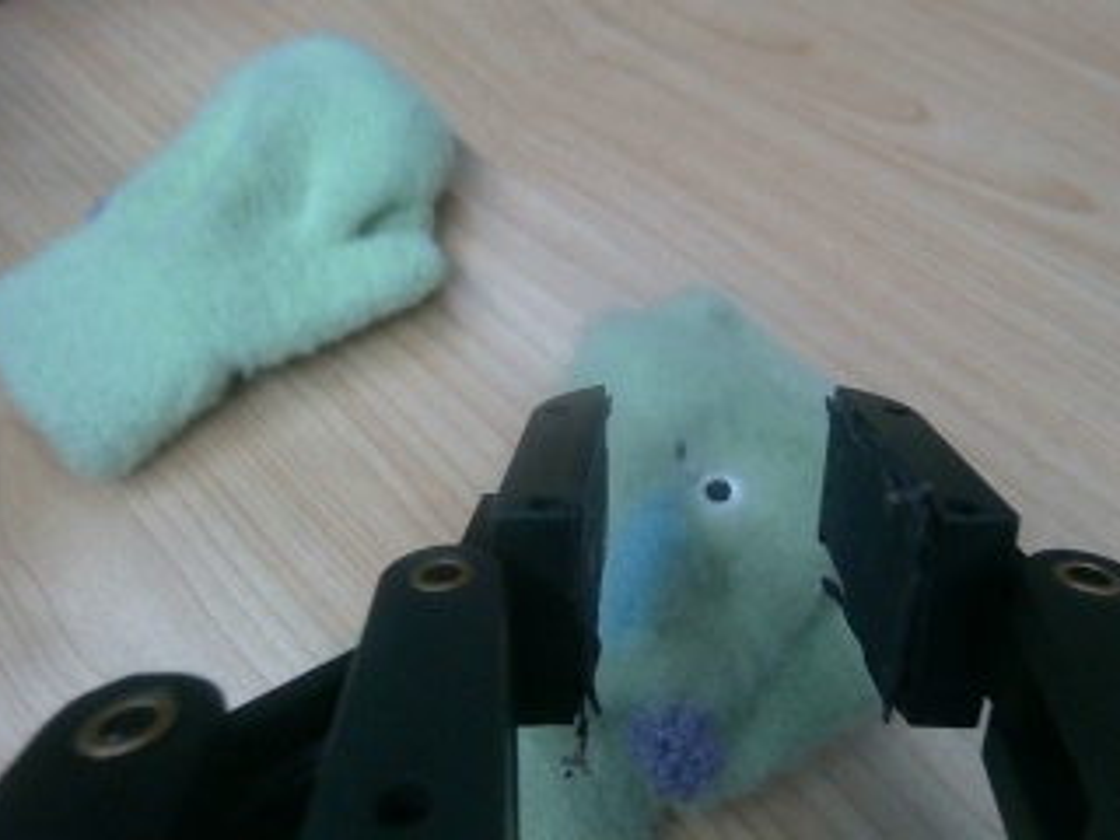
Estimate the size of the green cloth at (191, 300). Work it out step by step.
Actual size ≈ 10.8 cm
Opposite edges: (41, 428), (426, 102)
Apparent size = √((426 − 41)² + (428 − 102)²) = 504 px
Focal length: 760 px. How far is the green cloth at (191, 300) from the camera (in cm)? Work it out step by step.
Depth = focal length × actual size ÷ apparent size = 760 × 10.8 ÷ 504 = 16.3 cm
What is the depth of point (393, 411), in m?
0.170
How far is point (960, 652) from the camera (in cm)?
7.0
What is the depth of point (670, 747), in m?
0.102
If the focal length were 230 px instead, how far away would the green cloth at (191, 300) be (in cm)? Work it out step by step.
Depth = focal length × actual size ÷ apparent size = 230 × 10.8 ÷ 504 = 4.9 cm
